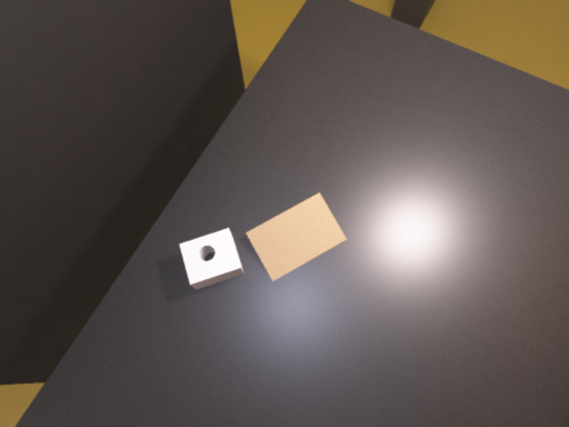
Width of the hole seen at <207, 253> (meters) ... 0.03 metres
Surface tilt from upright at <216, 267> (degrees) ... 90°
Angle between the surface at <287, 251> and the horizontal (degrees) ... 11°
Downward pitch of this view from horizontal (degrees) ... 70°
